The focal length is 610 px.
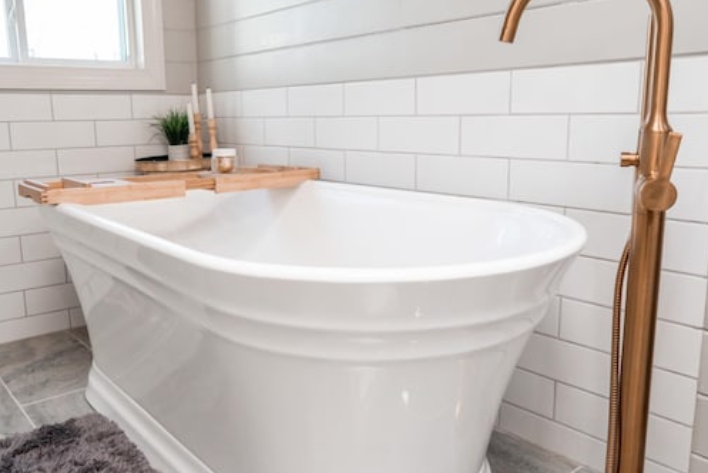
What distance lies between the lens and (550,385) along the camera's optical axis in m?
1.65

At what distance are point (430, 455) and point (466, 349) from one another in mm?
253

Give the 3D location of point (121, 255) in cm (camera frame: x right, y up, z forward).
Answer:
(-52, -4, 136)

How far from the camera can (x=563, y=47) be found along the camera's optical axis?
1516 millimetres

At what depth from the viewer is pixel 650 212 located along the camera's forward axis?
1.10 m

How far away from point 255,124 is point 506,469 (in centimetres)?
171

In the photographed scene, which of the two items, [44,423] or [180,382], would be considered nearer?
[180,382]

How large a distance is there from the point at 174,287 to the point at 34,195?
906 millimetres

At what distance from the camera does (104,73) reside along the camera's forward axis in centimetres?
261

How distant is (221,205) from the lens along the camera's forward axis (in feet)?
7.14

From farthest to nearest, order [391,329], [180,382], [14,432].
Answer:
[14,432] → [180,382] → [391,329]

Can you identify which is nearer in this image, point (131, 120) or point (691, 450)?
point (691, 450)

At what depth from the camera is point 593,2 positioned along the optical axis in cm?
145

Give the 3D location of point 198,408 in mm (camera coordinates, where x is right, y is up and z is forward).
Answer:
(-345, -380, 1347)

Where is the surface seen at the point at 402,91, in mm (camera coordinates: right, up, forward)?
(154, 462, 1934)

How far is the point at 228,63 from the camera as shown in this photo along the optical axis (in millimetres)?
2726

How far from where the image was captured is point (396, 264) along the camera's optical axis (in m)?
1.80

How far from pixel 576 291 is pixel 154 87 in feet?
6.85

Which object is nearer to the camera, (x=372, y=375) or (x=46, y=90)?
(x=372, y=375)

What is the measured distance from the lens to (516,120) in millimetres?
1630

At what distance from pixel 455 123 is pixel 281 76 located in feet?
3.04

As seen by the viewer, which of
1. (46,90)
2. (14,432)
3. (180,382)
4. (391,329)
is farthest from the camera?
(46,90)

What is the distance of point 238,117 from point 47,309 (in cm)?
118
